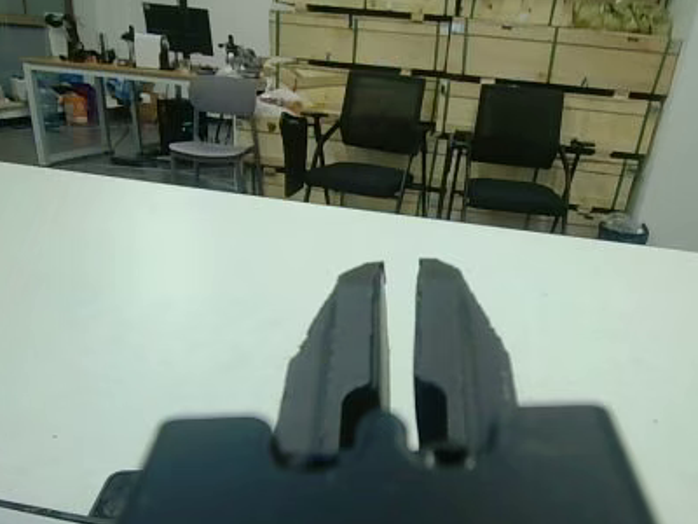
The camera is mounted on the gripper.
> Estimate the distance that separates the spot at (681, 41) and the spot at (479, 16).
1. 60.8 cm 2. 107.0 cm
2. 107.0 cm
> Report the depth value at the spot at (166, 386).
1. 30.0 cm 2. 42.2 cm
1. 30.0 cm
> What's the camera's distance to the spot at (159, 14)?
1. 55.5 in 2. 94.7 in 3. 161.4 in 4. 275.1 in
3. 161.4 in
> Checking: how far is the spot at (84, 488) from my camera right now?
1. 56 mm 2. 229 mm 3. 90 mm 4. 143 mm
2. 229 mm
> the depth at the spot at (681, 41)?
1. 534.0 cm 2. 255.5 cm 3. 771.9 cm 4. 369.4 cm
2. 255.5 cm
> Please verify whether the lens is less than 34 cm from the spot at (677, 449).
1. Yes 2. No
1. Yes
